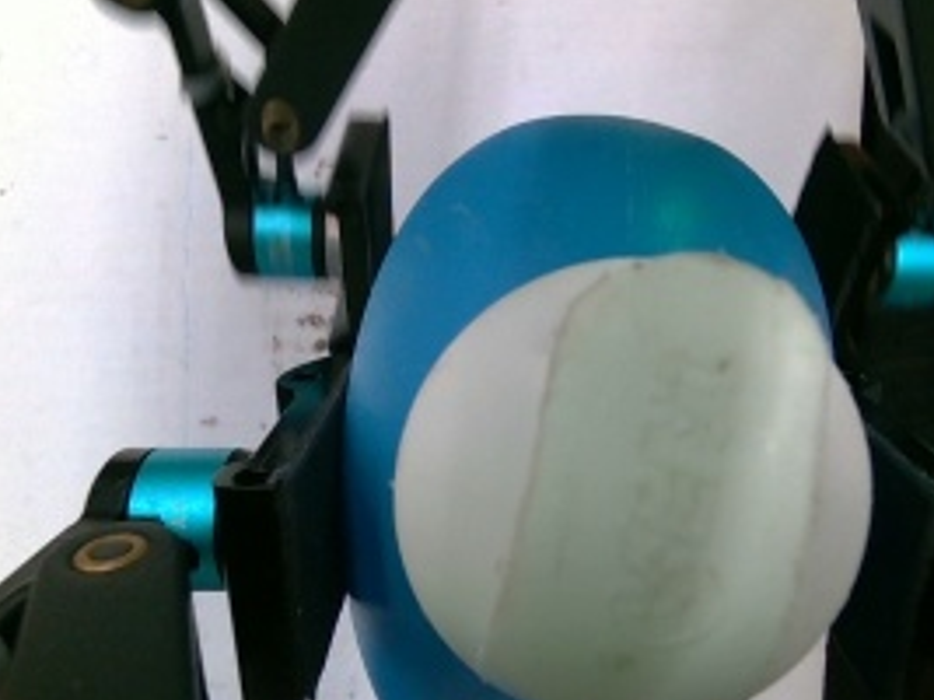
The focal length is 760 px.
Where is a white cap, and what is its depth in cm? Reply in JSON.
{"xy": [627, 488], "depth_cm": 6.2}
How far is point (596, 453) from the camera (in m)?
0.062
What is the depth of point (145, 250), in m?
0.330
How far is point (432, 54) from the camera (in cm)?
33.6
